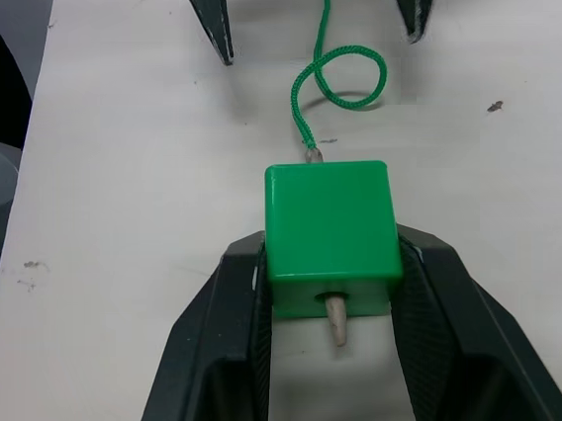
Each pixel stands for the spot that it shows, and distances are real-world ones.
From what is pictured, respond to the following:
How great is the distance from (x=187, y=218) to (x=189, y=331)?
0.05m

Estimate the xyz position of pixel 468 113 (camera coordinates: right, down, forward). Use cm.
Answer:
(6.1, -3.2, 12.5)

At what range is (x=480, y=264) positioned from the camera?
0.10 meters

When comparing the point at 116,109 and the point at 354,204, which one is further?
the point at 116,109

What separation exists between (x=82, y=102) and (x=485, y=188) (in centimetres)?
13.7

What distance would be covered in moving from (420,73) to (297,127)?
0.05m

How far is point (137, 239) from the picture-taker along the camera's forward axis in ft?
0.36

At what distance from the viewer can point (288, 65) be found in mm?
140

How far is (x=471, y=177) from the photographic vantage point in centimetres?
11.3

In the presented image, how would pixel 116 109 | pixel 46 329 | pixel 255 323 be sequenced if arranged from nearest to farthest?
pixel 255 323 → pixel 46 329 → pixel 116 109

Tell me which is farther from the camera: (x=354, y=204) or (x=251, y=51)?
(x=251, y=51)

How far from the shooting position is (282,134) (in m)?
0.13

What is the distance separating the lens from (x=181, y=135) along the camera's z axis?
0.419ft

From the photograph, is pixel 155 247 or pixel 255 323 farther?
pixel 155 247

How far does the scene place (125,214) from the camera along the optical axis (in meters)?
0.12

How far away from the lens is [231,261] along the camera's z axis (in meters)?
0.08

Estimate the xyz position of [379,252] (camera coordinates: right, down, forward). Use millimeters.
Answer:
(20, 9, 80)

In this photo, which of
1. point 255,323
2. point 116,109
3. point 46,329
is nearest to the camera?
point 255,323

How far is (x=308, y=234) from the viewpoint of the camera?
0.08m

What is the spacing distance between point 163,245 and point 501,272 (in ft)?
0.30

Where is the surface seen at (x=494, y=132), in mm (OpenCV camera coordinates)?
(68, -25, 121)

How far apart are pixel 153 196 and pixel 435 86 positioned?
0.10 metres
